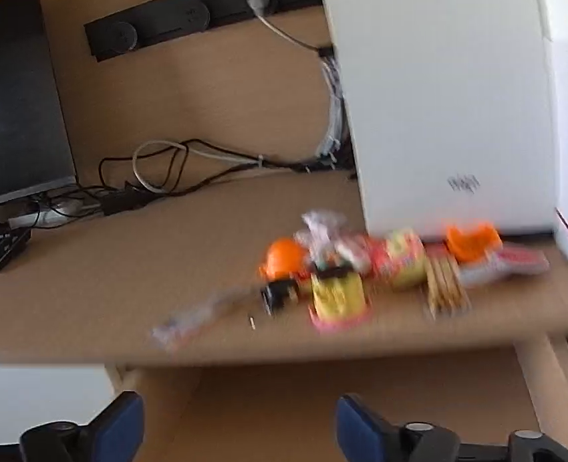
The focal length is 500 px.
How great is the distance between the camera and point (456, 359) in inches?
20.09

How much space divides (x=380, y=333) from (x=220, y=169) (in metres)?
0.61

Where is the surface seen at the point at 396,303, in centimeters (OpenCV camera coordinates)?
(10.3, 6.4, 44.2)

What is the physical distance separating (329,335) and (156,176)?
2.153ft

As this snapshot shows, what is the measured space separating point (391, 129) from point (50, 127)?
68.6cm

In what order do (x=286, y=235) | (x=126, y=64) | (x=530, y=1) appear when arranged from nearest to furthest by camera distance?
(x=530, y=1) < (x=286, y=235) < (x=126, y=64)

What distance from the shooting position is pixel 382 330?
1.362 feet

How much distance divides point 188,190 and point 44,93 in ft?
1.13

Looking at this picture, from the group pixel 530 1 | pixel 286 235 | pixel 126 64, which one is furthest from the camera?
pixel 126 64

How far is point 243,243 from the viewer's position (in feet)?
2.19

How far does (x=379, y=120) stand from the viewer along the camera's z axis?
0.48 m

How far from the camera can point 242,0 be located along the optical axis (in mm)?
826

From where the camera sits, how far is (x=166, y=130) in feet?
3.09

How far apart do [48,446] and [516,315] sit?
0.39 meters

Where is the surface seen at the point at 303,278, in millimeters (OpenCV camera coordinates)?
(19, 46, 488)

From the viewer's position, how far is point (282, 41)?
831 millimetres

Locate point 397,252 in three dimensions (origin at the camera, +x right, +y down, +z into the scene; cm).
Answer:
(10.6, 1.9, 45.8)

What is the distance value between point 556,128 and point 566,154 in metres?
0.04

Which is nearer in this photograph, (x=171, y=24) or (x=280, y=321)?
(x=280, y=321)

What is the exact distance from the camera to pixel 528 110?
0.46m

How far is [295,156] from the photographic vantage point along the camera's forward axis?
0.90 metres

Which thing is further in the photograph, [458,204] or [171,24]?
[171,24]
